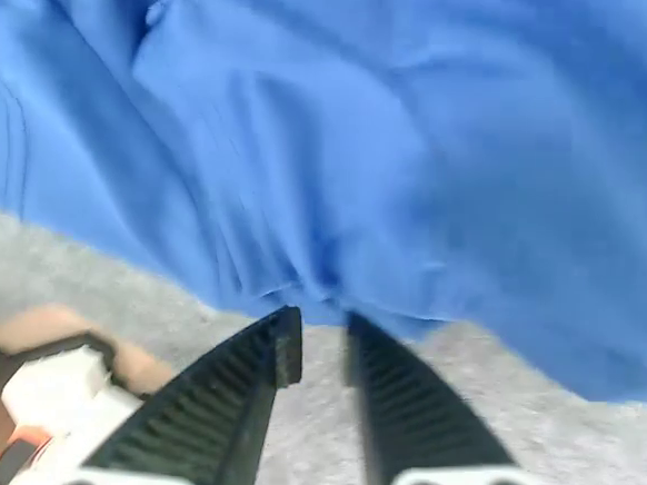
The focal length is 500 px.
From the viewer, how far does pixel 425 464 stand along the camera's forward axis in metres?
0.082

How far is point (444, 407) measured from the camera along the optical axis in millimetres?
97

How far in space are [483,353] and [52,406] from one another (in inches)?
8.33

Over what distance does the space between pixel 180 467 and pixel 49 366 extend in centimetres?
20.1

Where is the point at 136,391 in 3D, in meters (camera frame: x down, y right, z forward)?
(0.078, -0.098, 0.265)

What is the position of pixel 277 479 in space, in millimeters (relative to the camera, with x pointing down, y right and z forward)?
(137, -27, 295)

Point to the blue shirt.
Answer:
[411,140]

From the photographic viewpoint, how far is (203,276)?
0.185 meters

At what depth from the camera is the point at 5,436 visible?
28.2 cm

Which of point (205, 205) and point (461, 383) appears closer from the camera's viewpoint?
point (205, 205)

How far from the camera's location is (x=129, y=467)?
0.079 metres

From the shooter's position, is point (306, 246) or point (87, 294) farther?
point (87, 294)

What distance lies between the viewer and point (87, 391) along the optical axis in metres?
0.247

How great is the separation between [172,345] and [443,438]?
17.6 centimetres

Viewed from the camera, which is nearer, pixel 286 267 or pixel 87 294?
pixel 286 267

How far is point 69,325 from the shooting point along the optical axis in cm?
24.3

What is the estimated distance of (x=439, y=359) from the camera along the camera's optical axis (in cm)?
21.6

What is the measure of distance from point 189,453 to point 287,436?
0.196 m
